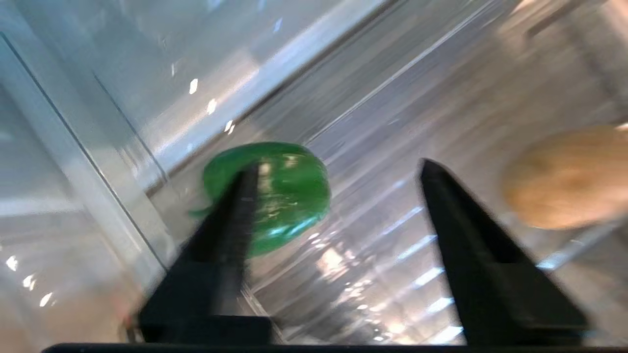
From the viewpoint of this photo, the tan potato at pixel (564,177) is 207 mm away.
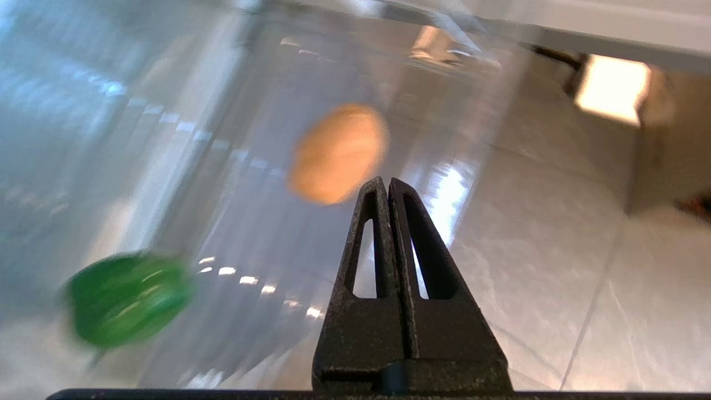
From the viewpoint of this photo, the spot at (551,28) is 361 mm away.
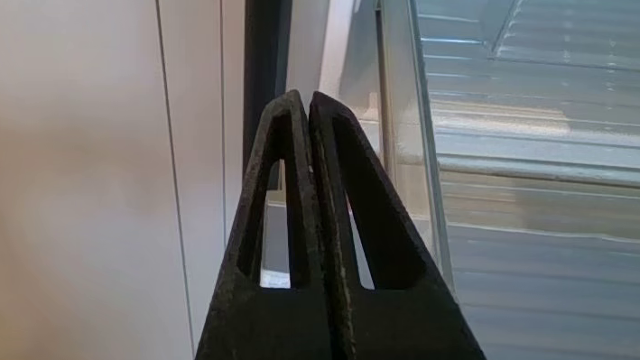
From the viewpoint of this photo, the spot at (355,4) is 429 mm away.
